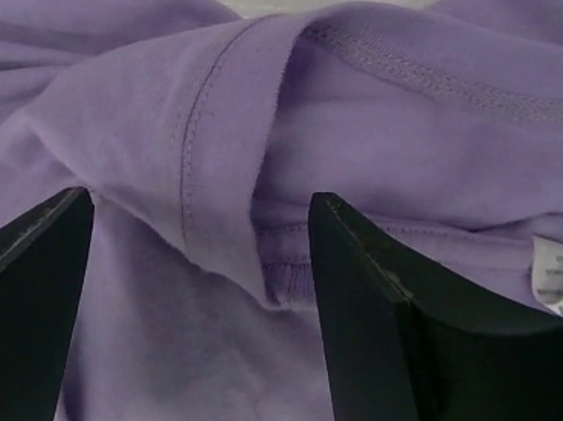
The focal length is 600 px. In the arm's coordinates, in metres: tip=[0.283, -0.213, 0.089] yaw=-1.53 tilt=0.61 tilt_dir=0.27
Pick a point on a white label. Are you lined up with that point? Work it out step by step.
White label: at (560, 275)
Going straight down, the gripper lands at: (197, 199)
Error right in the picture ≈ 0.107 m
Error up in the picture ≈ -0.035 m
Picture right, in the arm's axes = (cos(yaw), sin(yaw)) = (cos(-1.53), sin(-1.53)) = (0.041, -0.999)
Picture up, in the arm's axes = (-sin(yaw), cos(yaw)) = (0.999, 0.041)
Move = error right × picture right + error up × picture up = 0.107 × (0.041, -0.999) + (-0.035) × (0.999, 0.041) = (-0.031, -0.108) m
Target = tip + move = (0.283, -0.213) + (-0.031, -0.108) = (0.252, -0.321) m
Distance to move = √((-0.031)² + (-0.108)²) = 0.112 m
Lined up (within 0.02 m)? 0.112 ≥ 0.02, so no
